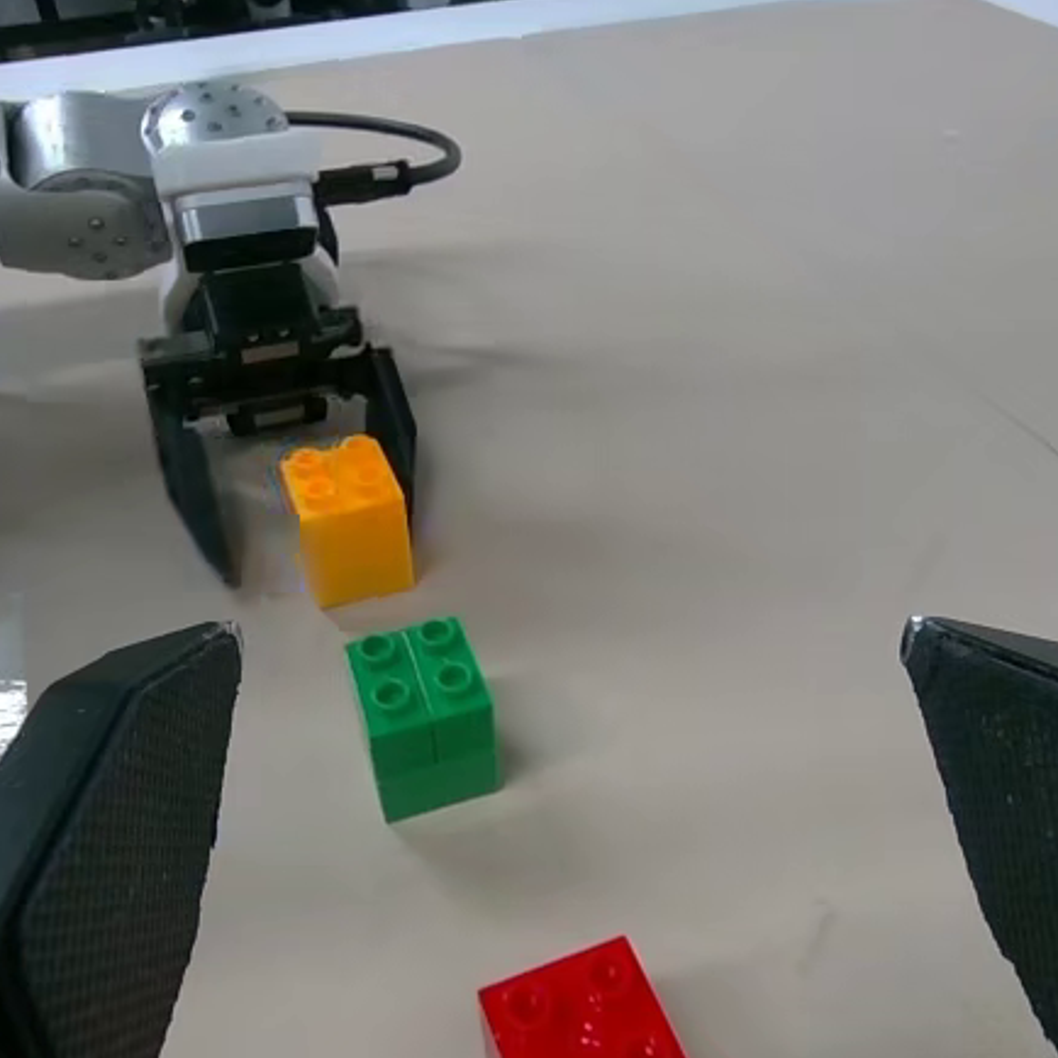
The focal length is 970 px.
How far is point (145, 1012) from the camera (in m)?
0.07
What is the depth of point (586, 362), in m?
0.40
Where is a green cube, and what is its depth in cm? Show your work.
Position in the image: (393, 710)
Opposite edges: (377, 634), (409, 772)
Size in the image = √((409 − 377)² + (772 − 634)²) = 142 px
Actual size ≈ 3.4 cm
Depth = focal length × actual size ÷ size in the image = 970 × 3.4 ÷ 142 = 23.2 cm
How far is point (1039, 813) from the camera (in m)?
0.08
